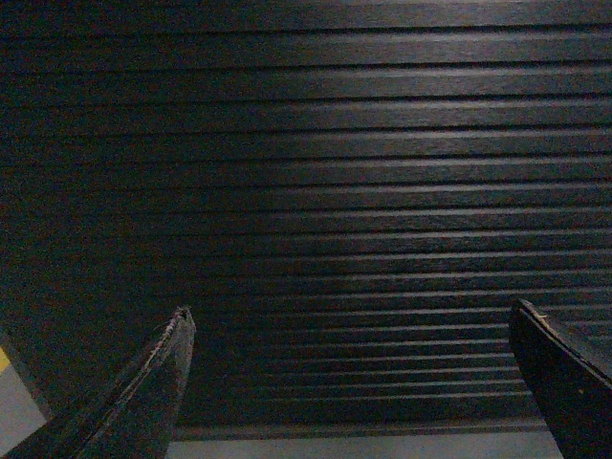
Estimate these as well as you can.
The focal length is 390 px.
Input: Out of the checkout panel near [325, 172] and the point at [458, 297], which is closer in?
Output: Closer: the checkout panel near [325, 172]
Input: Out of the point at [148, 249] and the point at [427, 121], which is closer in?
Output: Closer: the point at [427, 121]
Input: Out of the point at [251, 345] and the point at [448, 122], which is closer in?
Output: Closer: the point at [448, 122]
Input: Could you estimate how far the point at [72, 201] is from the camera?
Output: That's 310 millimeters.
